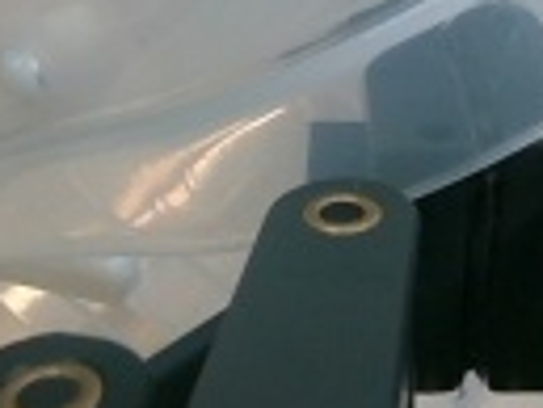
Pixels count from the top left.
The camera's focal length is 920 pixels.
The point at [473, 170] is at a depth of 86mm.
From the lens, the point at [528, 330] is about 86mm away.
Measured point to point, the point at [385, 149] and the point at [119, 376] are 38mm apart.
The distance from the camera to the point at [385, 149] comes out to 91mm.
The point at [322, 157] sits 95mm from the camera.
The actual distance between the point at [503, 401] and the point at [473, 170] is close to 245mm.
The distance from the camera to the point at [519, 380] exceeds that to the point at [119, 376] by 23mm.
